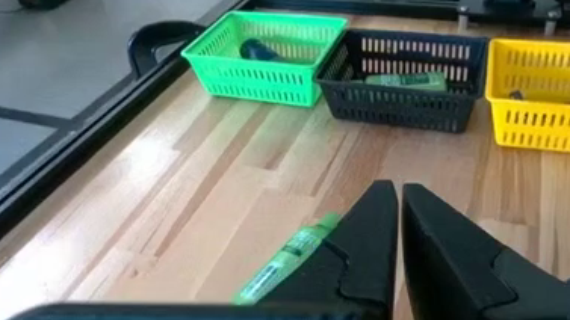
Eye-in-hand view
How far are the point at 362,89 and the point at 238,159 from each other?
[A] 6.4 cm
[B] 13.3 cm
B
Check: the point at 41,103 nearer than 100 cm to camera?
[A] Yes
[B] No
B
Guess how far the point at 141,33 is from the lens.
[A] 124.3 cm
[B] 88.4 cm
[C] 62.9 cm
[D] 44.7 cm
C
Depth estimate for the point at 463,18, please.
[A] 60.0 cm
[B] 188.3 cm
[C] 106.3 cm
[D] 33.9 cm
A
What's the depth of the point at 2,242 in this frame?
[A] 13.2 cm
[B] 78.4 cm
[C] 43.3 cm
[D] 23.9 cm
C
Camera distance of the point at 362,89?
[A] 44.7 cm
[B] 20.7 cm
[C] 96.5 cm
A
how far away is the point at 324,184 from the point at 2,242
[A] 7.1 cm
[B] 13.7 cm
[C] 3.7 cm
[D] 26.4 cm
D
